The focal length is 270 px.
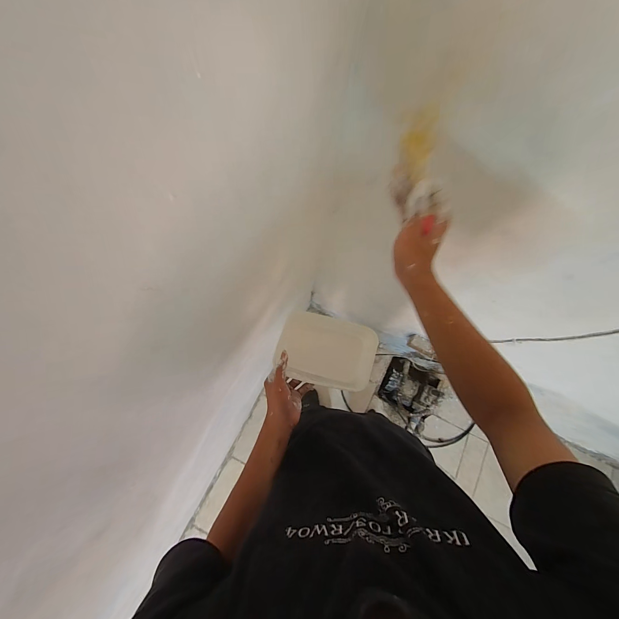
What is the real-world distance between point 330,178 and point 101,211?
0.366 metres

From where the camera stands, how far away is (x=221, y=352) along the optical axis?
0.469m

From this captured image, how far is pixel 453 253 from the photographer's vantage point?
550 mm

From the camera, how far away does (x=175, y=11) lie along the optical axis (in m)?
0.281

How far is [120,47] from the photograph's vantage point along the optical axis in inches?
10.10

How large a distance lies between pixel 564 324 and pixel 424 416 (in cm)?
78.5

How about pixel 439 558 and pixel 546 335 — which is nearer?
pixel 439 558

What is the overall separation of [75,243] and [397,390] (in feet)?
4.246

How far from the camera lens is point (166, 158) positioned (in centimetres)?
31.3

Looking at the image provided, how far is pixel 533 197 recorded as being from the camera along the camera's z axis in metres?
0.411

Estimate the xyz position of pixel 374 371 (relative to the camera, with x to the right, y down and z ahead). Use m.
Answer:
(0.311, 0.295, 1.308)

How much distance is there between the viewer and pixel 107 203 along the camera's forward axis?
0.854 ft

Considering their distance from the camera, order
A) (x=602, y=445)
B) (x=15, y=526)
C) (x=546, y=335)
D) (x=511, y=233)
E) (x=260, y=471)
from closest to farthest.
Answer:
1. (x=15, y=526)
2. (x=260, y=471)
3. (x=511, y=233)
4. (x=546, y=335)
5. (x=602, y=445)

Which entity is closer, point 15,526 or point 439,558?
point 15,526

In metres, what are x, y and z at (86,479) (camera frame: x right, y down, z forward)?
(-0.215, 0.163, 0.263)

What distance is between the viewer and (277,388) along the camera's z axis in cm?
45.3

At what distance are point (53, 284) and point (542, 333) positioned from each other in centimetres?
84.6

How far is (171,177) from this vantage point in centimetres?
32.1

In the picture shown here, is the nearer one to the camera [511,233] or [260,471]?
[260,471]

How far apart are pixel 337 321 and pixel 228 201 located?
285 mm

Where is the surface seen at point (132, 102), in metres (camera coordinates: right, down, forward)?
(-0.177, -0.207, 0.273)

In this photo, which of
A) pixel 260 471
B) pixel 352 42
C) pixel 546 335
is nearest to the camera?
pixel 352 42
